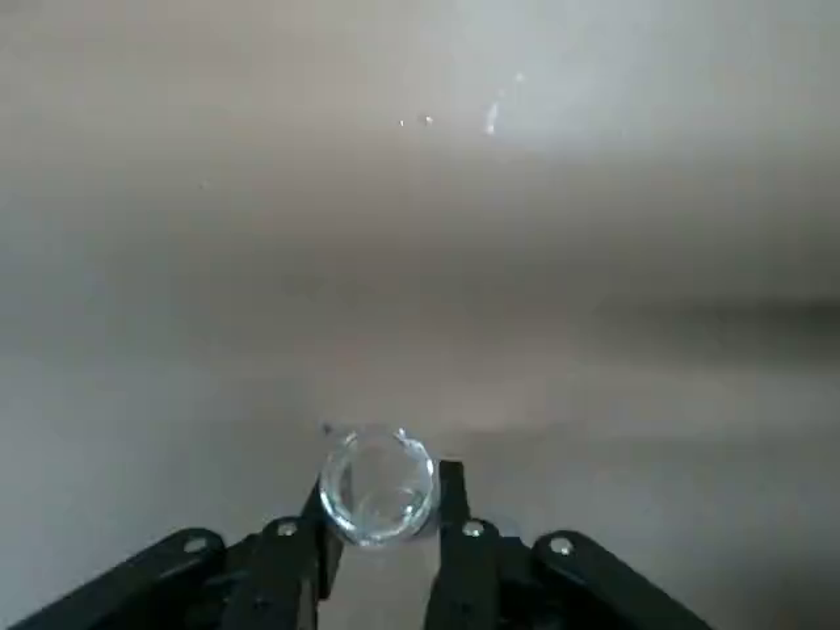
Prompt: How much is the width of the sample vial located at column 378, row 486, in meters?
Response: Around 0.031 m, I'd say.

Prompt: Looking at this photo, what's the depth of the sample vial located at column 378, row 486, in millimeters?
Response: About 127 mm.

